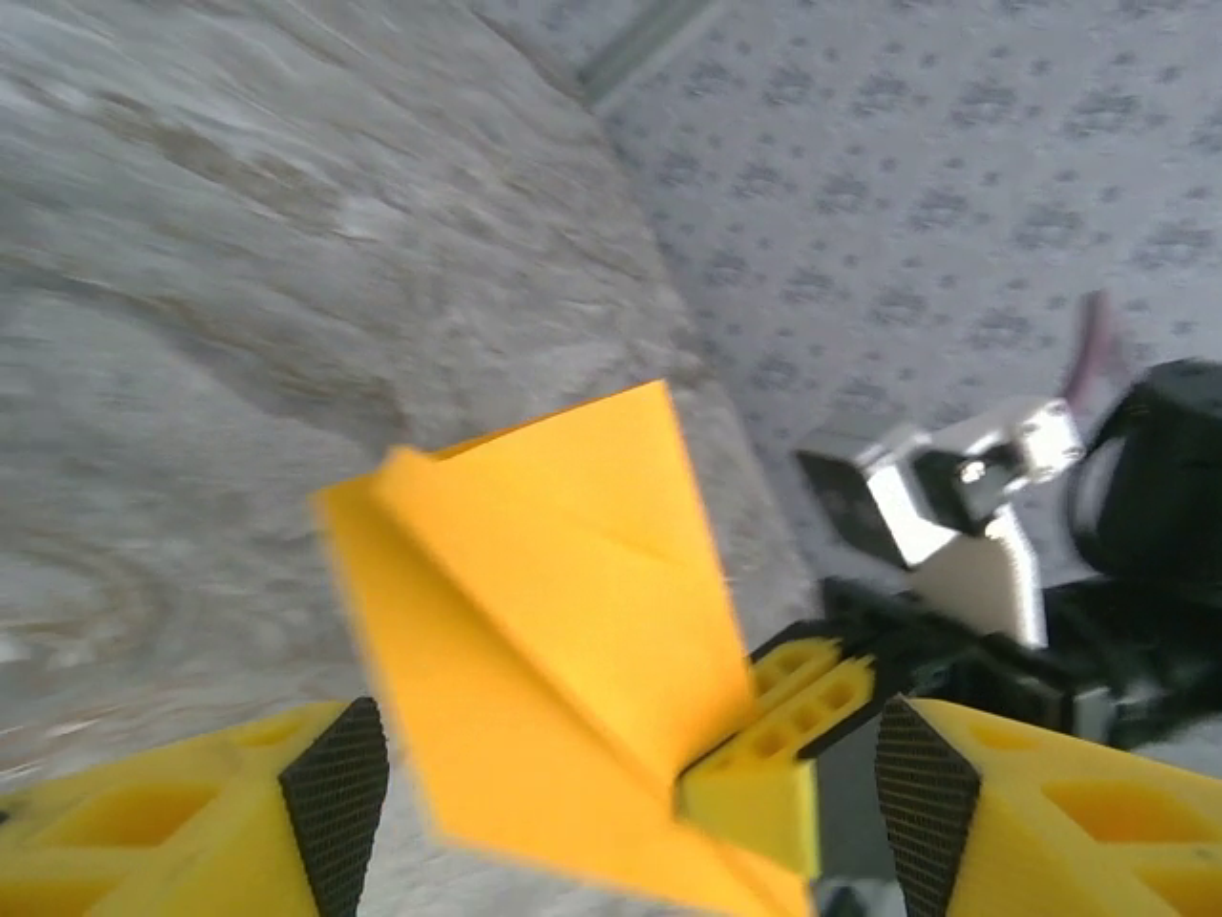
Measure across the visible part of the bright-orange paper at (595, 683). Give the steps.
Physical size ≈ 9.3 cm
Edges: (403, 736), (739, 644)
Apparent size = √((739 - 403)² + (736 - 644)²) = 348 px
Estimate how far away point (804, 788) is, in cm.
19.1
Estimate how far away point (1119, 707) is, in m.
0.21
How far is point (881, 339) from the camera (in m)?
0.68
